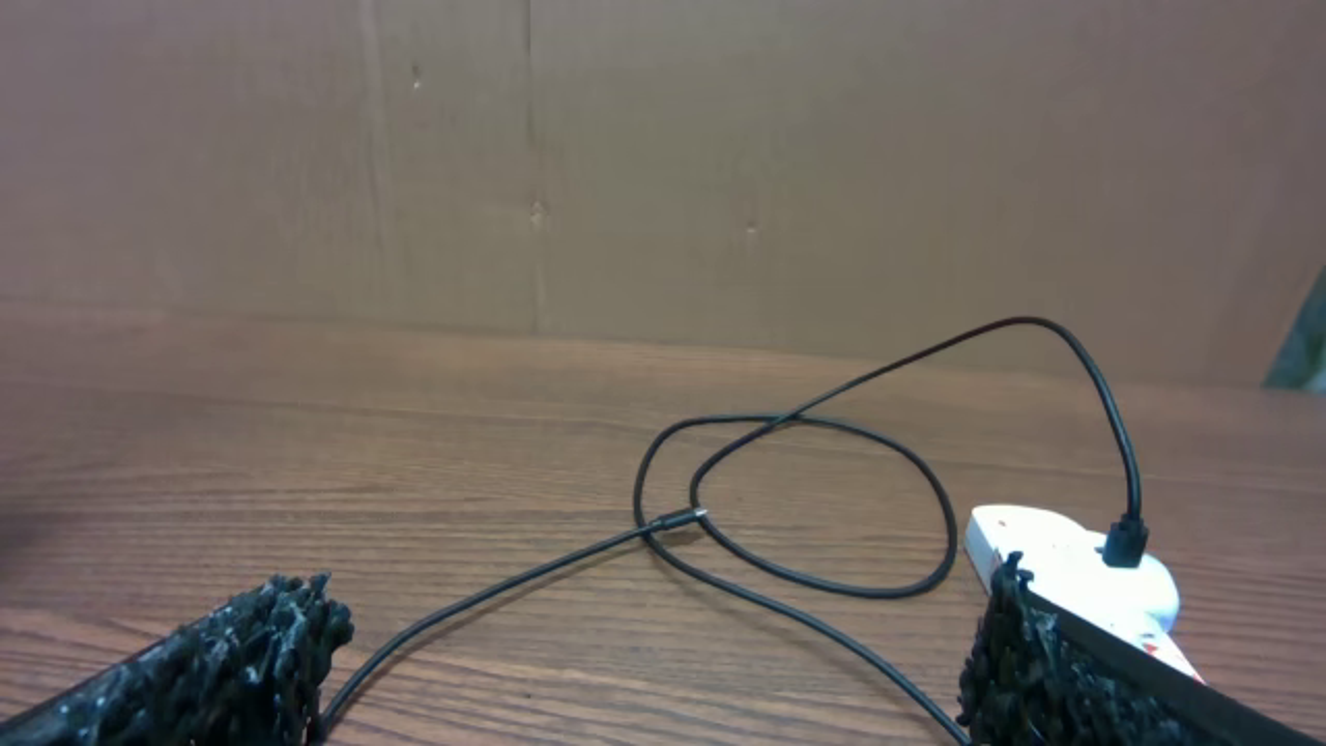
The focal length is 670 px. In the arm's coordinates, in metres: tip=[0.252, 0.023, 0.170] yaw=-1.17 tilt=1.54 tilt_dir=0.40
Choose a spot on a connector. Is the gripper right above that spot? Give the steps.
Connector: at (1126, 539)
Going straight down, the gripper lands: below the image
Gap right in the image ~ 0.203 m
Gap up in the image ~ 0.154 m
Image right, in the arm's axes = (cos(yaw), sin(yaw)) = (cos(-1.17), sin(-1.17)) = (0.390, -0.921)
Image up, in the arm's axes = (-sin(yaw), cos(yaw)) = (0.921, 0.390)
Move = gap right * image right + gap up * image up = 0.203 * (0.390, -0.921) + 0.154 * (0.921, 0.390) = (0.221, -0.127) m
Target = tip + move = (0.252, 0.023) + (0.221, -0.127) = (0.473, -0.104) m
Length of the move = sqrt(0.221**2 + (-0.127)**2) = 0.255 m
Lined up (within 0.02 m)? 0.255 >= 0.02, so no
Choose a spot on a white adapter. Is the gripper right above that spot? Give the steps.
White adapter: at (1121, 597)
Going straight down, the gripper lands: below the image
Gap right in the image ~ 0.199 m
Gap up in the image ~ 0.139 m
Image right, in the arm's axes = (cos(yaw), sin(yaw)) = (cos(-1.17), sin(-1.17)) = (0.390, -0.921)
Image up, in the arm's axes = (-sin(yaw), cos(yaw)) = (0.921, 0.390)
Move = gap right * image right + gap up * image up = 0.199 * (0.390, -0.921) + 0.139 * (0.921, 0.390) = (0.206, -0.129) m
Target = tip + move = (0.252, 0.023) + (0.206, -0.129) = (0.458, -0.106) m
Length of the move = sqrt(0.206**2 + (-0.129)**2) = 0.243 m
Lined up (within 0.02 m)? 0.243 >= 0.02, so no
